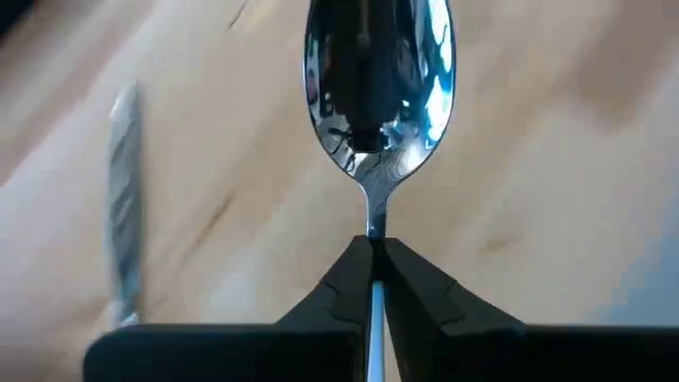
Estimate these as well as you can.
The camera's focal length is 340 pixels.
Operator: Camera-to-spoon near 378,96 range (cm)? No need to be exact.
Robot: 10
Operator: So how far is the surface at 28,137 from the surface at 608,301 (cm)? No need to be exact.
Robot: 33
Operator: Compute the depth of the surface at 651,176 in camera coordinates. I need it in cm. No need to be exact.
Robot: 19
